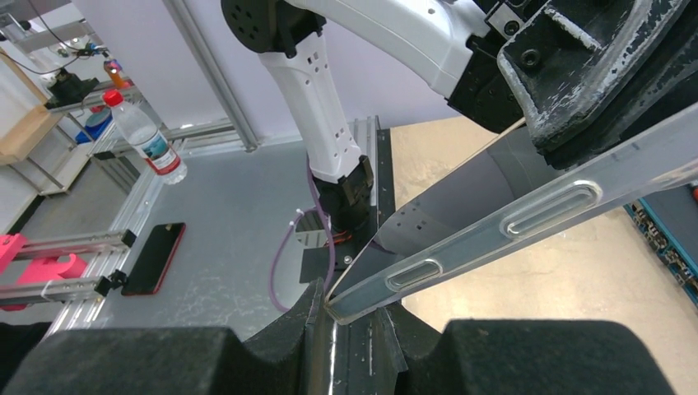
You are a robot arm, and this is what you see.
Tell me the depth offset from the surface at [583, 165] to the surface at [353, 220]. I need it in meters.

0.513 m

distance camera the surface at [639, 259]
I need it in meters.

0.489 m

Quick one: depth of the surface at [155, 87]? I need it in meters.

0.906 m

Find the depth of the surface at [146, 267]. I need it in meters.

0.673 m

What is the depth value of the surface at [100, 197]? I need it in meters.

2.145 m

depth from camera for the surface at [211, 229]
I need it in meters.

0.711 m

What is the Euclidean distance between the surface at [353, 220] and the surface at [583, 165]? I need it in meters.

0.517 m

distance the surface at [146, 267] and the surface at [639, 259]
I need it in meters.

0.812 m

